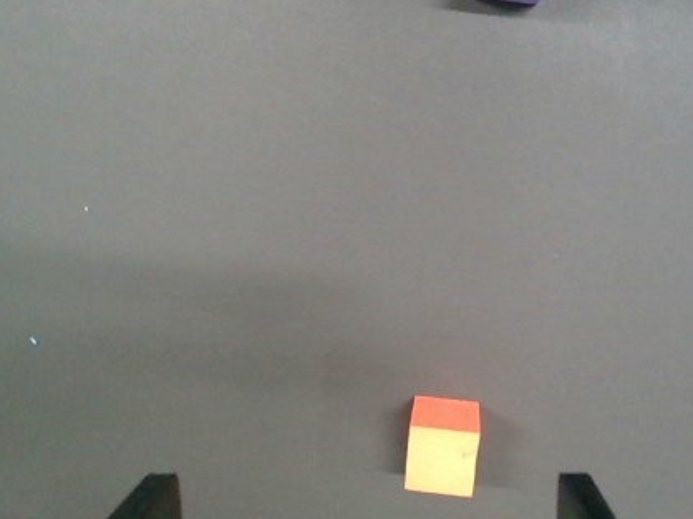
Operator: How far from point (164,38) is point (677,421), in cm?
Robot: 57 cm
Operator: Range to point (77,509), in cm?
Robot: 69 cm
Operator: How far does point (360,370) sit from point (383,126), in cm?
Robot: 23 cm
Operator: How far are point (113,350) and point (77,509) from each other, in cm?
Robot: 19 cm
